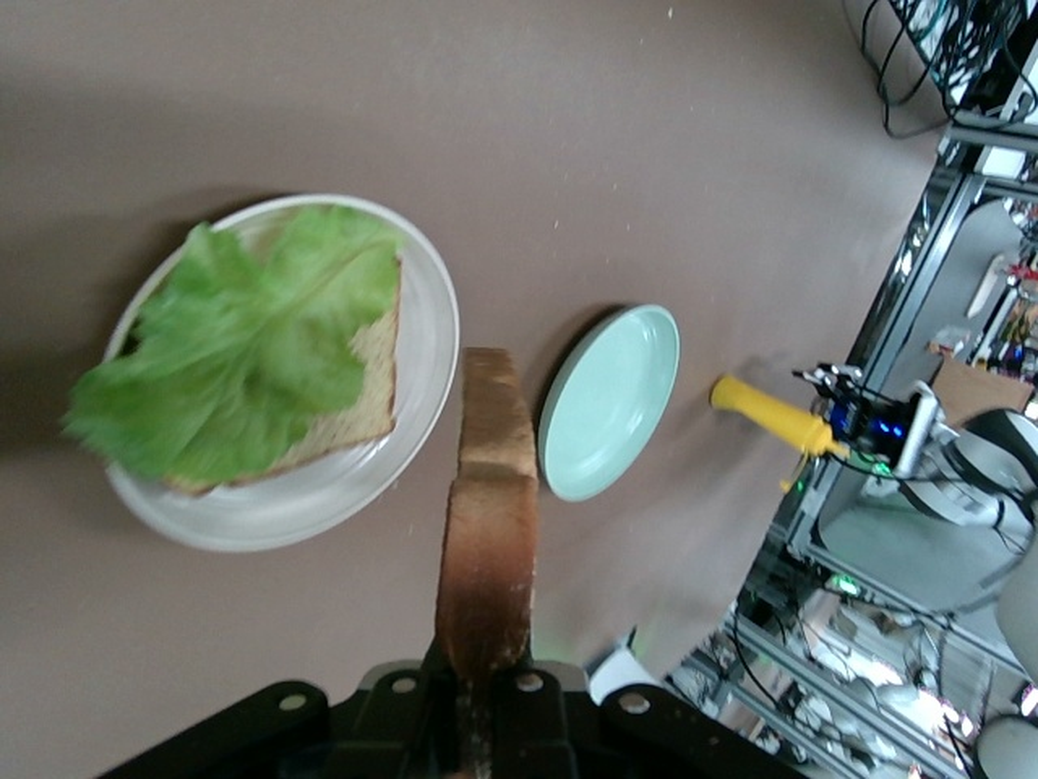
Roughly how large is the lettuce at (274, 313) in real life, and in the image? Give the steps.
True size ≈ 16.2 cm
Edge pixels: (151, 476), (353, 210)
Apparent size = √((353 − 151)² + (476 − 210)²) = 334 px
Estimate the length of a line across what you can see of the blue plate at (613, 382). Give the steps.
True size ≈ 20.1 cm
Edge pixels: (559, 495), (653, 306)
Apparent size = √((653 − 559)² + (495 − 306)²) = 211 px
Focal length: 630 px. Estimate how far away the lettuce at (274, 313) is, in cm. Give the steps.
Depth = focal length × true size ÷ apparent size = 630 × 16.2 ÷ 334 = 30.6 cm
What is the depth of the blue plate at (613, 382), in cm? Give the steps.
Depth = focal length × true size ÷ apparent size = 630 × 20.1 ÷ 211 = 60.0 cm
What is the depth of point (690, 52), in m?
0.50
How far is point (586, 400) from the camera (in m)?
0.60
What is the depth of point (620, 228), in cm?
53.4
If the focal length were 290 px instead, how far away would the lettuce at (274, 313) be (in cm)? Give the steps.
Depth = focal length × true size ÷ apparent size = 290 × 16.2 ÷ 334 = 14.1 cm
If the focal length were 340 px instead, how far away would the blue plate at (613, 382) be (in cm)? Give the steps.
Depth = focal length × true size ÷ apparent size = 340 × 20.1 ÷ 211 = 32.4 cm
